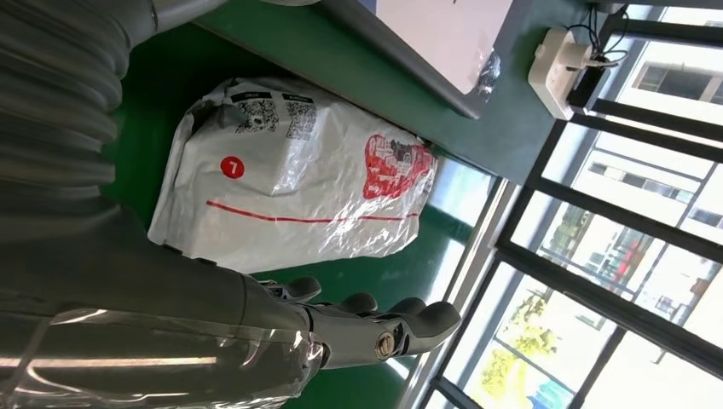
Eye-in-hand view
Input: Find the depth of pixel (335, 122). In inches, please.
Output: 14.2
Input: How far back from the lens is pixel (258, 132)? In inches, please.
Output: 12.6
Input: Where in the image can you see the package? (Use 'NOT_FOUND' if it's out of view.)
Output: (289, 174)
